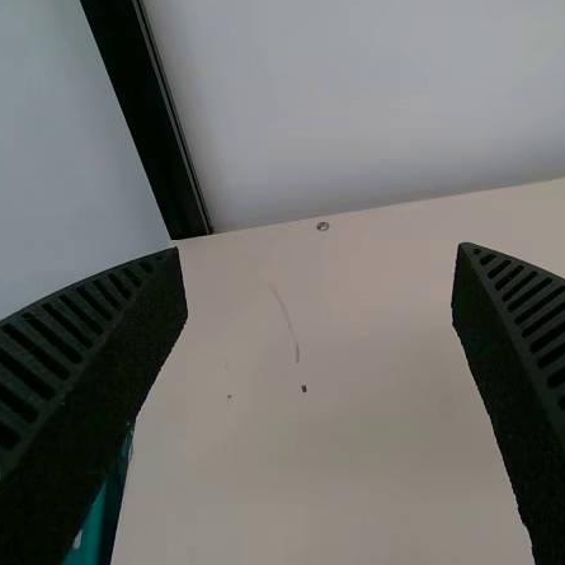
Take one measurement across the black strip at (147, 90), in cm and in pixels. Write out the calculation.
True size ≈ 4.6 cm
Edges: (119, 101), (167, 83)
Apparent size = sqrt((167 - 119)^2 + (101 - 83)^2) = 51 px
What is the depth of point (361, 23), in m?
0.481
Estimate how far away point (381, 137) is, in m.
0.557
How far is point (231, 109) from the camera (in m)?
0.511
